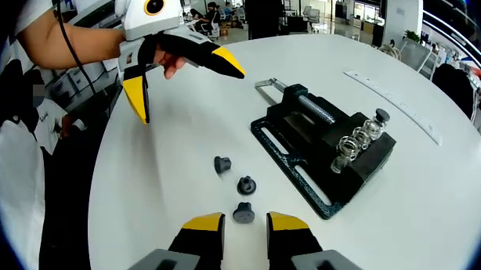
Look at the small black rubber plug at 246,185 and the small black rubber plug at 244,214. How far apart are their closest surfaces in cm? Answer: Approximately 1.4 cm
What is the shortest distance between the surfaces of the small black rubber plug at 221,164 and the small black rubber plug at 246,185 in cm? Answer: Approximately 2.2 cm
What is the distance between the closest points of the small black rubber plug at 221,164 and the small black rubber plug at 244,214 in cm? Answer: Approximately 4.4 cm
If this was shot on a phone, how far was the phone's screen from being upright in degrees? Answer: Approximately 44 deg
